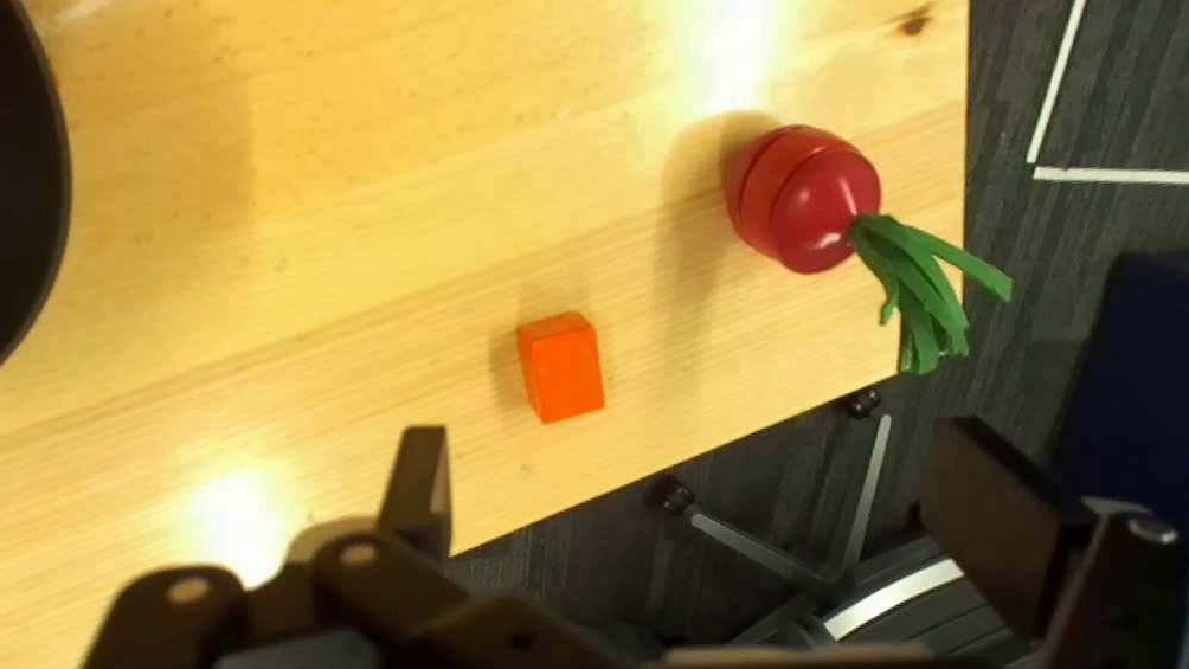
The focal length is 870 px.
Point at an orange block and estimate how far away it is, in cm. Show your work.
Position in the image: (556, 341)
Endpoints: (551, 317), (572, 416)
Size in the image = √((572 − 551)² + (416 − 317)²) = 101 px
Actual size ≈ 4.2 cm
Depth = focal length × actual size ÷ size in the image = 870 × 4.2 ÷ 101 = 36.2 cm
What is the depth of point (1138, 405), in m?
1.468
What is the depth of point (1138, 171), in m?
1.463
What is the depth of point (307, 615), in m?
0.104
